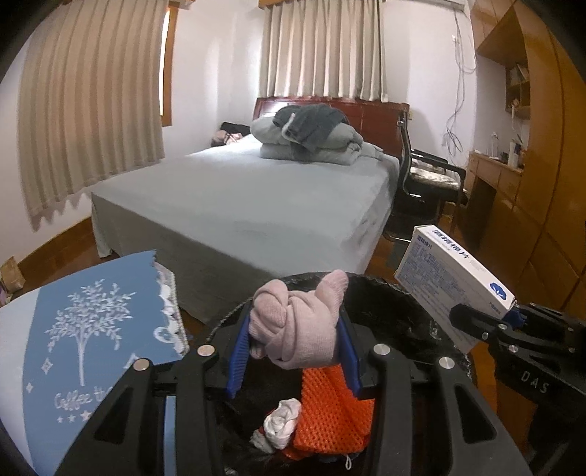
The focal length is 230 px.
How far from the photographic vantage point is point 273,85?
209.6cm

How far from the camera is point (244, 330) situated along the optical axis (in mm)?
91

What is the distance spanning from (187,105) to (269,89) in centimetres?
97.2

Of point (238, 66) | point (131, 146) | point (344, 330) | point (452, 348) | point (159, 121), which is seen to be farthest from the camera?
point (238, 66)

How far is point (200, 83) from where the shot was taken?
198.1cm

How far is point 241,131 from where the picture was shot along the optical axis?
2.466 metres

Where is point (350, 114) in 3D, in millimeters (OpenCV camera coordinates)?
(575, -1371, 1907)

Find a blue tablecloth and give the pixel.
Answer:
[84, 329]

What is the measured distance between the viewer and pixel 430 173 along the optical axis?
1.343 m

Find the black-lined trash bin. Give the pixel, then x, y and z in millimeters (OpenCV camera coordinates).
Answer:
(388, 304), at (141, 79, 306)

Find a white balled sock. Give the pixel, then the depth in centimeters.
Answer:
[282, 423], 24.0 centimeters

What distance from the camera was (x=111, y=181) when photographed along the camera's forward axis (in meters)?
1.074

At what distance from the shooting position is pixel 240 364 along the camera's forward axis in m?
0.079

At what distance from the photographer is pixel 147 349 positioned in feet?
0.719

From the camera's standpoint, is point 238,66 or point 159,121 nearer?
point 159,121

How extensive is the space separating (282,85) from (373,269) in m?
2.243

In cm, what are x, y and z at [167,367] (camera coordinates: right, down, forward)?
(-4.8, 4.5, 6.7)

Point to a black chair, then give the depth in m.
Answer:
(428, 182), 1.205 m

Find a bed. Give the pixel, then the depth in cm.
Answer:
(256, 197), 76.0 cm

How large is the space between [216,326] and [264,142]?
5.064 feet

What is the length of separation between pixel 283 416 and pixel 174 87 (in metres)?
2.801

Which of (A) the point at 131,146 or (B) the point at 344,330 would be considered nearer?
(B) the point at 344,330

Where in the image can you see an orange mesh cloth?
(329, 406)
